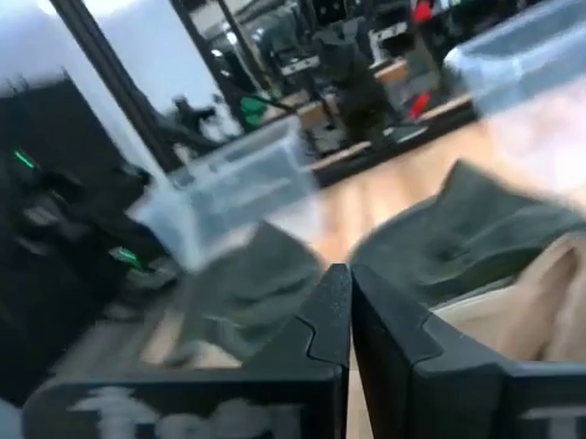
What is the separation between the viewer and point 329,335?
6.6cm

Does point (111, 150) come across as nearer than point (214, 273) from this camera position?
No

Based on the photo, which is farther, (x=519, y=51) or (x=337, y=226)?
(x=337, y=226)

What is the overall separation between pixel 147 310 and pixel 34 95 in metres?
1.846

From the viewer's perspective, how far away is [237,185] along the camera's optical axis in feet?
1.762

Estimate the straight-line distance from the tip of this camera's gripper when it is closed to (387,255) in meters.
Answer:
0.339

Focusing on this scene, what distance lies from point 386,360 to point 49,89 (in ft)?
12.729

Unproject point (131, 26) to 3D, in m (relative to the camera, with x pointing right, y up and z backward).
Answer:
(-1.386, 1.666, -3.501)

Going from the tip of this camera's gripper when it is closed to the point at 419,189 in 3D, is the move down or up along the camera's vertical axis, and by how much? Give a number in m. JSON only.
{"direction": "up", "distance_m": 0.060}

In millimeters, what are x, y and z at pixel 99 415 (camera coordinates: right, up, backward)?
(-16, -17, -34)

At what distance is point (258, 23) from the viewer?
10.822 ft

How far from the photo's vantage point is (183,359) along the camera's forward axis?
1.286 feet

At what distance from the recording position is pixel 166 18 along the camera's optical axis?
11.576ft

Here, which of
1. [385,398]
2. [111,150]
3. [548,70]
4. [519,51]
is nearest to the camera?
[385,398]

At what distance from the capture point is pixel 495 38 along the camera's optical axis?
1.456 feet

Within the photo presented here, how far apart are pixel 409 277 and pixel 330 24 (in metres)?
0.348

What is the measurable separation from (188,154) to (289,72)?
0.269 metres

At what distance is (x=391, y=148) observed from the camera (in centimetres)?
68.4

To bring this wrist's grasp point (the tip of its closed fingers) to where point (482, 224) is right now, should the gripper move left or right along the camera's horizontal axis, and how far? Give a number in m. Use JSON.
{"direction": "right", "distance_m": 0.167}

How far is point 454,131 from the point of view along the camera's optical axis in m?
0.661

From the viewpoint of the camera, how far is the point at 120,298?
3.219 metres

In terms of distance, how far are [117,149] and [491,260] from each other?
151.68 inches

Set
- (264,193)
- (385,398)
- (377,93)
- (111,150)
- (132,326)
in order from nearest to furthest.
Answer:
(385,398), (264,193), (377,93), (132,326), (111,150)

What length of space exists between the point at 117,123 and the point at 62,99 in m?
0.470

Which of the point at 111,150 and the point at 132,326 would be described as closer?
the point at 132,326

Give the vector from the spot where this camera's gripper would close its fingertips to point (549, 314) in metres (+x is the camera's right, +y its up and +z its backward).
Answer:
(0.143, -0.041, -0.129)

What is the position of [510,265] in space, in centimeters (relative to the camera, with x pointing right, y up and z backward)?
(17.4, -3.7, -30.5)
